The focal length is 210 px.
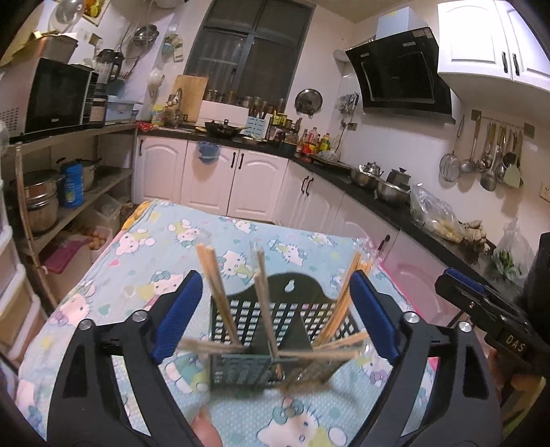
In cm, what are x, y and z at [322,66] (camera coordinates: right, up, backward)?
(52.9, 168.2, -185.7)

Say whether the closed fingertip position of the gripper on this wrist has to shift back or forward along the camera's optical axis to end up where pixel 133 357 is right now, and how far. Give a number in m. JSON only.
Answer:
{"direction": "back", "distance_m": 0.083}

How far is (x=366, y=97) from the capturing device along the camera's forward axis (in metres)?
1.425

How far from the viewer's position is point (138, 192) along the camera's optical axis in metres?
1.463

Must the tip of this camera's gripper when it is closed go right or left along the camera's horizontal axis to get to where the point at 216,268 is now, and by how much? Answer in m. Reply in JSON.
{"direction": "left", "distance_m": 0.056}

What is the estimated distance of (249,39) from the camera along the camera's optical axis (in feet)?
5.429

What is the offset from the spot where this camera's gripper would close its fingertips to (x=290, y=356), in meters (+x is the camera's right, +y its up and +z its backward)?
(0.017, -0.115, -0.066)

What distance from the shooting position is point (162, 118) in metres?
1.590

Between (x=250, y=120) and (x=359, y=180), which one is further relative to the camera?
(x=250, y=120)

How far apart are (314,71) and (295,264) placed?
2206 millimetres

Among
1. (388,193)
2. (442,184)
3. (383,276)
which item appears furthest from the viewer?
(442,184)

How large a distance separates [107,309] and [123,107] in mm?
1368

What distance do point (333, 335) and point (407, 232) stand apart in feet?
1.697

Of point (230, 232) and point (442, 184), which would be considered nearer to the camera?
point (230, 232)

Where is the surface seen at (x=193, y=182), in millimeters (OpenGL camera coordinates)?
(-636, 293, -1567)

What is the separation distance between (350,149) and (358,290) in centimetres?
193.7

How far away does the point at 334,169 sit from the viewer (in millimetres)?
1273

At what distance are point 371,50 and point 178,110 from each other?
1.686 m

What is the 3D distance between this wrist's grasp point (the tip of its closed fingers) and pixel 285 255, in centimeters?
44.0

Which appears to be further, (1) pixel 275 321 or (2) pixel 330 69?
(2) pixel 330 69

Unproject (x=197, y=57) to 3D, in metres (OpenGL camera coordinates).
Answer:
(-0.819, 1.705, -1.648)

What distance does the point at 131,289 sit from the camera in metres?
0.304

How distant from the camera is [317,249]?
0.641 meters

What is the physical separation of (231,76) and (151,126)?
1.103 m

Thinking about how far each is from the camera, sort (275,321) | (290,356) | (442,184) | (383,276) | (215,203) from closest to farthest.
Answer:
(290,356)
(275,321)
(383,276)
(442,184)
(215,203)

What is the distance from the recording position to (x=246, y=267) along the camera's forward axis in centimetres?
47.3

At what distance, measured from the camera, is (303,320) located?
0.239 metres
